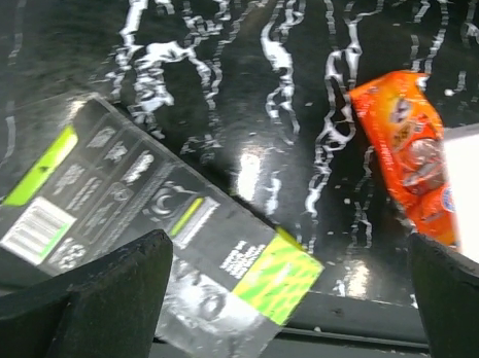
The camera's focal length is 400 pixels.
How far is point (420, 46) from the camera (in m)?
0.335
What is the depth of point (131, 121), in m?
0.227
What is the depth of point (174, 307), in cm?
25.0
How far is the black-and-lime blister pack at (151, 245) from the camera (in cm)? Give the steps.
Physical size ≈ 17.8 cm
Edges: (35, 163), (275, 333)
Apparent size = √((275 - 35)² + (333 - 163)²) = 294 px
Depth = focal length · physical size / apparent size = 400 · 17.8 / 294 = 24.2 cm
